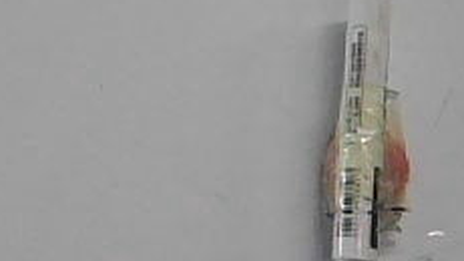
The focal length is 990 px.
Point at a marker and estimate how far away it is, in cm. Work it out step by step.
Location: (360, 121)
Endpoints: (335, 148), (383, 150)
Size in the image = sqrt((383 - 335)^2 + (150 - 148)^2) = 48 px
Actual size ≈ 1.6 cm
Depth = focal length * actual size / size in the image = 990 * 1.6 / 48 = 33.0 cm
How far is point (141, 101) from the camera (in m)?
0.37
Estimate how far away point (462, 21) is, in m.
0.38
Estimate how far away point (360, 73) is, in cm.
34.5
